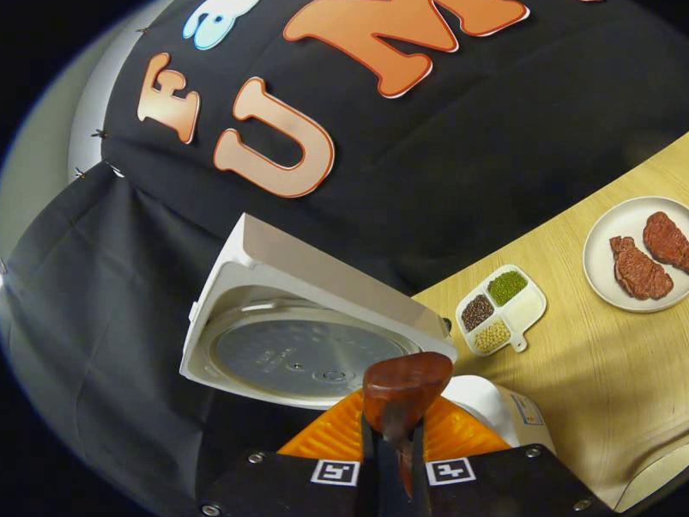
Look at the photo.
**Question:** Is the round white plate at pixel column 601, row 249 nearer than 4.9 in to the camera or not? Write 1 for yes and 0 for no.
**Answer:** 0

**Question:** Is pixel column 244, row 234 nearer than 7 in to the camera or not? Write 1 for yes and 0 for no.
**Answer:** 1

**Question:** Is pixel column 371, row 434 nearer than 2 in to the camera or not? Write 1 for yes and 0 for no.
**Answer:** 0

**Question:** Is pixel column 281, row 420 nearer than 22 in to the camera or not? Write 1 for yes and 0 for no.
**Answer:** 0

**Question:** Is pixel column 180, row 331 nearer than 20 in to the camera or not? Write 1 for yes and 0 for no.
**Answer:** 0

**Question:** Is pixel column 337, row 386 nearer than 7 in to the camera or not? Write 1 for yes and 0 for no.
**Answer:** 0

